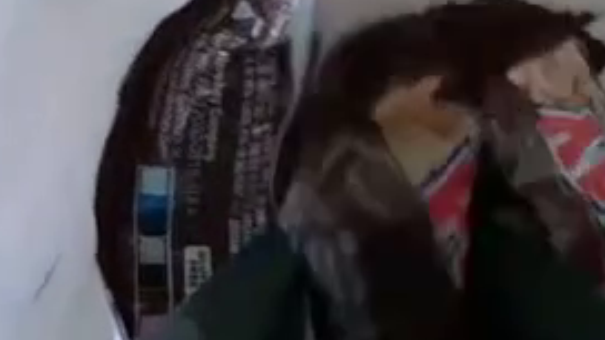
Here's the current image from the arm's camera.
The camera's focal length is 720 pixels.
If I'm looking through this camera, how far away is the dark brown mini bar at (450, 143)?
About 9.2 cm from the camera.
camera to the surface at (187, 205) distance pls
Somewhere near 11.8 cm.
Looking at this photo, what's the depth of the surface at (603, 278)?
About 9.5 cm from the camera.
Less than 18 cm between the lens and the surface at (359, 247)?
Yes.
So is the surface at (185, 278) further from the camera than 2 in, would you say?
Yes.
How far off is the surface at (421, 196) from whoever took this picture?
Around 8.9 cm.
